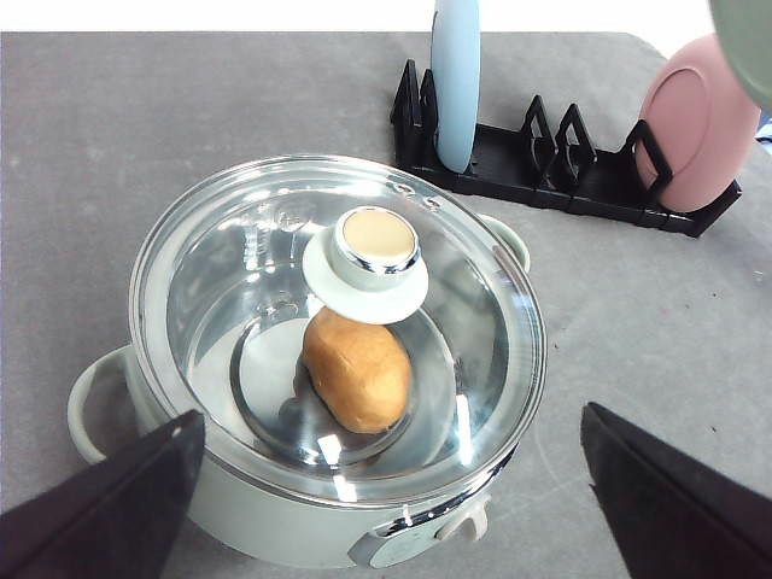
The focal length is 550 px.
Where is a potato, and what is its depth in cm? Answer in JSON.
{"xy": [357, 364], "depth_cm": 34.7}
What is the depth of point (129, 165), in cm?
53.2
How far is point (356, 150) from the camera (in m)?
0.639
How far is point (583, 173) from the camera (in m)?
0.644
